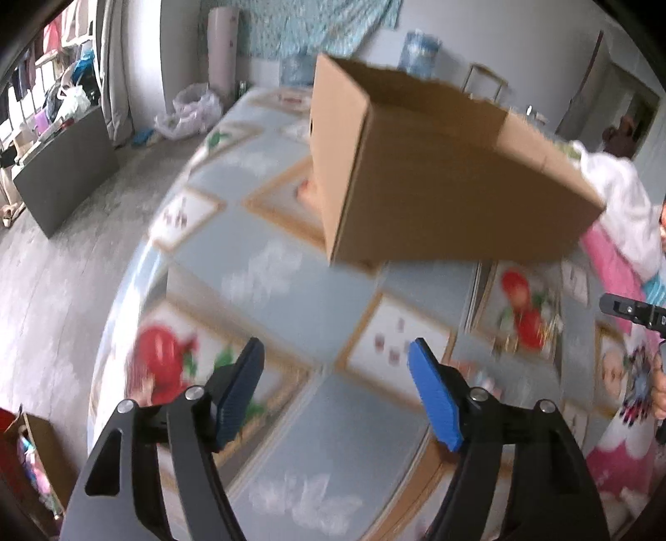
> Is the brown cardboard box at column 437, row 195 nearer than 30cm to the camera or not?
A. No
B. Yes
B. Yes
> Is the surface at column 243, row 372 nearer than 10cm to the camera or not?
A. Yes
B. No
A. Yes
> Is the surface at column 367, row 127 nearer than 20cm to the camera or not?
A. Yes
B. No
A. Yes
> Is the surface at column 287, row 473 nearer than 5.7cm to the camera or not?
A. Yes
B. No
B. No
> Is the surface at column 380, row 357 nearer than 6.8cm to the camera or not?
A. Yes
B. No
B. No
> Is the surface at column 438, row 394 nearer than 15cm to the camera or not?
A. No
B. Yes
B. Yes
